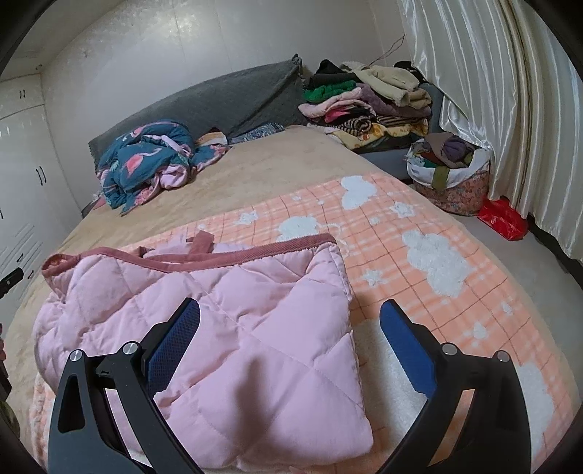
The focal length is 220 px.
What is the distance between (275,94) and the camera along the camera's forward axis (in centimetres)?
154.6

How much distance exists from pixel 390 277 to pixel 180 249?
0.39 m

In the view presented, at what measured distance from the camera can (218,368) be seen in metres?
0.14

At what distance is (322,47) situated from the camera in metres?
1.48

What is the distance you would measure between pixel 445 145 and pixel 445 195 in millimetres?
296

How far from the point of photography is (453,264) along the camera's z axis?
275 millimetres

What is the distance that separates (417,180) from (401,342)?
1310mm

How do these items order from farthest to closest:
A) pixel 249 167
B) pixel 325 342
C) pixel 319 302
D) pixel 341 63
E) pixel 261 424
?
pixel 341 63 → pixel 249 167 → pixel 319 302 → pixel 325 342 → pixel 261 424

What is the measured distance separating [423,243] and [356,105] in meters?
1.27

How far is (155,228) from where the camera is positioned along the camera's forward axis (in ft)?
2.10

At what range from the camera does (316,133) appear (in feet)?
3.99

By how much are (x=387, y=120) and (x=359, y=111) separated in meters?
0.20

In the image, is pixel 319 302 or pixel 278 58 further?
pixel 278 58

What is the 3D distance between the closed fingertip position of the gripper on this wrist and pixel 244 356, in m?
0.06

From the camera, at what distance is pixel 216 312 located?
0.620 feet

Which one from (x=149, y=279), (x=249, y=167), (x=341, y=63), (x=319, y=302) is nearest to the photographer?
(x=319, y=302)

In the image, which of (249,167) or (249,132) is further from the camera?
(249,132)

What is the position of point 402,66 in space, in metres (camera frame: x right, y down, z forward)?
(0.891, -1.371, 1.205)

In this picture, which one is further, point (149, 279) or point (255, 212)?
point (255, 212)

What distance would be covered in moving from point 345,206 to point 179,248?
37.3 cm

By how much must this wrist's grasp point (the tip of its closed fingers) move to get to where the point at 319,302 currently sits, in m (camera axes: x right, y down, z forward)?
(0.021, 0.012, 0.036)

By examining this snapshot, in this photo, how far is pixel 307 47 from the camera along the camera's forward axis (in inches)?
57.99

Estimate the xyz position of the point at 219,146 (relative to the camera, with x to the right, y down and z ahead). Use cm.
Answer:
(-47.1, -61.5, 133.4)

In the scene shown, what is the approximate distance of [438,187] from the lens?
1.04 meters

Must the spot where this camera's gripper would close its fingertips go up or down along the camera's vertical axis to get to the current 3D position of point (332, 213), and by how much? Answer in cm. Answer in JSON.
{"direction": "up", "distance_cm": 9.3}

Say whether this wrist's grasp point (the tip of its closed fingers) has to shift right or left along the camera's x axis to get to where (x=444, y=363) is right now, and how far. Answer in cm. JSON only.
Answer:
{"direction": "right", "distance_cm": 5.3}

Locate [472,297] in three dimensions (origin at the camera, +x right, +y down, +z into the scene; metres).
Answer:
(0.247, 0.080, 0.221)
